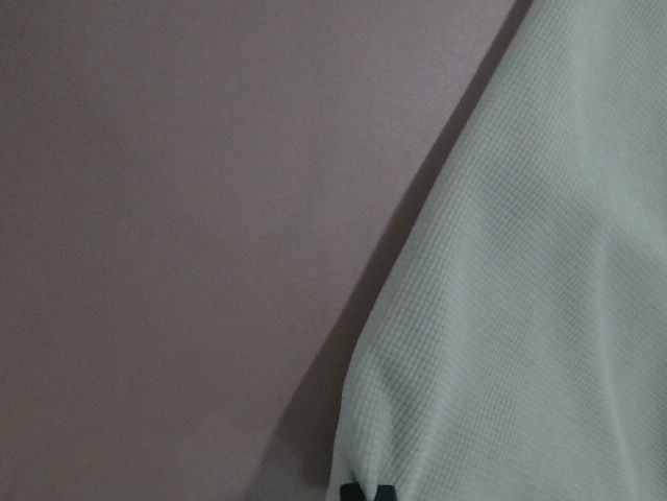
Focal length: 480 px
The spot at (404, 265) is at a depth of 16.6 cm.
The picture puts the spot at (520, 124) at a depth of 17.8 cm.
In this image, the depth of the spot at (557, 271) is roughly 19.1 cm.
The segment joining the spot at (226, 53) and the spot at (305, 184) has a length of 4.5 cm.
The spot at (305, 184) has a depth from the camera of 15.6 cm.
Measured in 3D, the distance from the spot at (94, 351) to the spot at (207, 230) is 4.6 cm.
